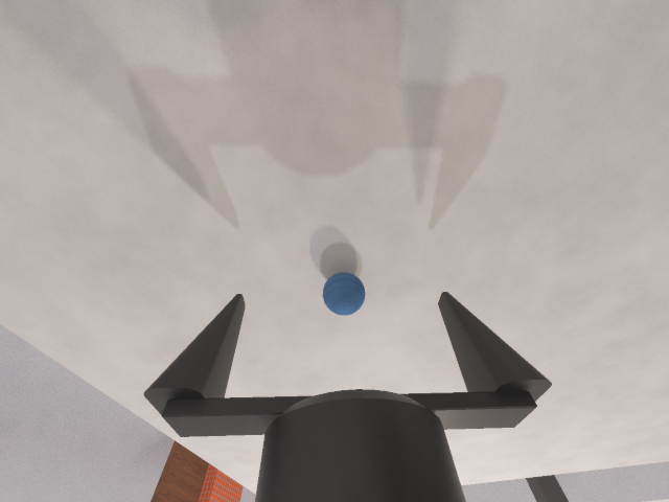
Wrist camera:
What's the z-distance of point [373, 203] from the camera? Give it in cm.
15.2

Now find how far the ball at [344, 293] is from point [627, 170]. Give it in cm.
16.5

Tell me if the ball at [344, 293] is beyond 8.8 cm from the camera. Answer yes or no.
yes

